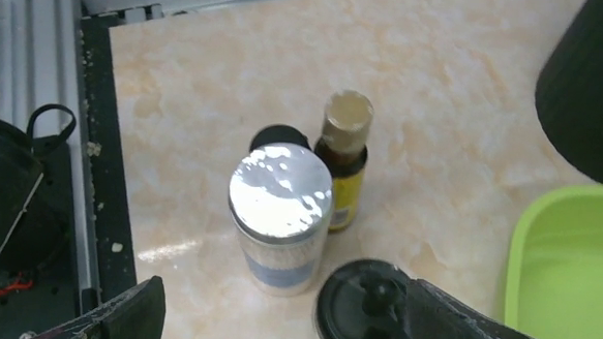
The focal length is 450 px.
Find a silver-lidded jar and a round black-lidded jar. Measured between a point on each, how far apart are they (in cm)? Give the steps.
Silver-lidded jar: pixel (280, 211), depth ≈ 23.7 cm
Round black-lidded jar: pixel (365, 311), depth ≈ 25.4 cm
Offset across the image ≈ 7.4 cm
Depth offset = 25.4 − 23.7 = 1.7 cm
Straight-line distance = √(offset across the image² + depth offset²) = √(7.4² + 1.7²) = 7.6 cm
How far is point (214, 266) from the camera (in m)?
0.380
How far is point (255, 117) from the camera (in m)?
0.432
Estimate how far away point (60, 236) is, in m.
0.368
